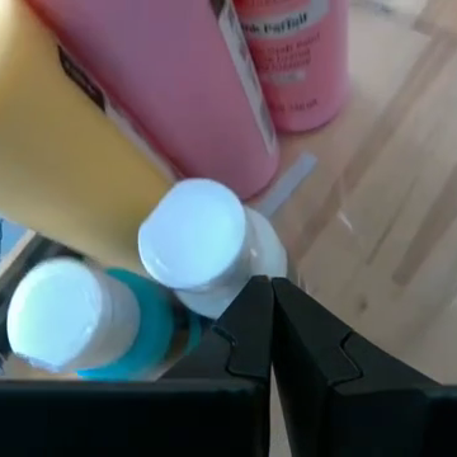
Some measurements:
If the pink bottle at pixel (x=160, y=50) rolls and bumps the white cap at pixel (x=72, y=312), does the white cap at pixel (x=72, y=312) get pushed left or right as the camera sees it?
left
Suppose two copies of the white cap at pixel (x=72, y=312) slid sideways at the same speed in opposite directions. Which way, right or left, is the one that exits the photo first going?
left
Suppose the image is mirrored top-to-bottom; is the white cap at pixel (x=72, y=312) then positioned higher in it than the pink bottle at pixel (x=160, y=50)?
yes
